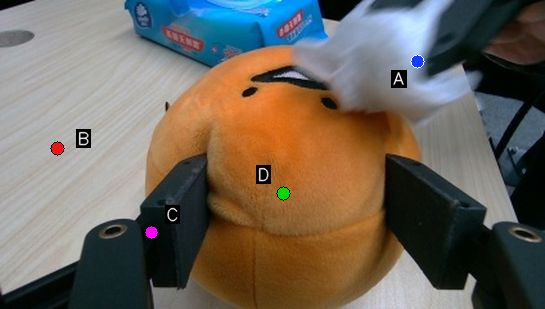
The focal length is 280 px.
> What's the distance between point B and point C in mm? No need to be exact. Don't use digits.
One hundred ninety-two millimetres.
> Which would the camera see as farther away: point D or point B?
Point B.
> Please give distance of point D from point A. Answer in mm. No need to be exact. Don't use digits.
Fifty millimetres.
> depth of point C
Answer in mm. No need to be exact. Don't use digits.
Sixty-five millimetres.
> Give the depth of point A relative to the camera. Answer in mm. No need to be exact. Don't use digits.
Seventy-four millimetres.
